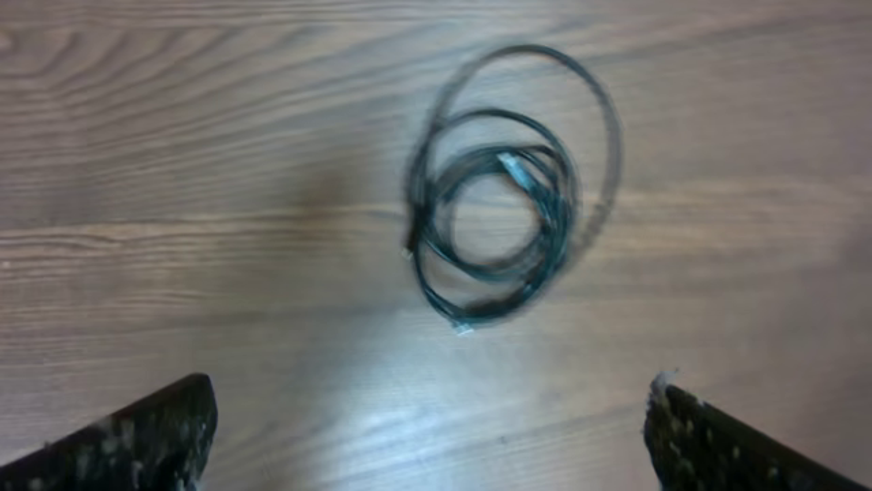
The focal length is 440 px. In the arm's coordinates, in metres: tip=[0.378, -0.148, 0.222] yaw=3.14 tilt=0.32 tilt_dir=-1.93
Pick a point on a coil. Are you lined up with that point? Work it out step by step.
Coil: pixel (507, 205)
Where the gripper would land: (398, 243)
Error right in the image: about 0.080 m
Error up in the image: about 0.028 m
Image right, in the arm's axes = (cos(yaw), sin(yaw)) = (cos(3.14), sin(3.14)) = (-1.000, 0.002)
Image up, in the arm's axes = (-sin(yaw), cos(yaw)) = (-0.002, -1.000)
Move = error right * image right + error up * image up = 0.080 * (-1.000, 0.002) + 0.028 * (-0.002, -1.000) = (-0.080, -0.028) m
Goal = tip + move = (0.378, -0.148) + (-0.080, -0.028) = (0.298, -0.176) m
Distance to move = sqrt((-0.080)^2 + (-0.028)^2) = 0.085 m
Lined up (within 0.02 m)? 0.085 >= 0.02, so no
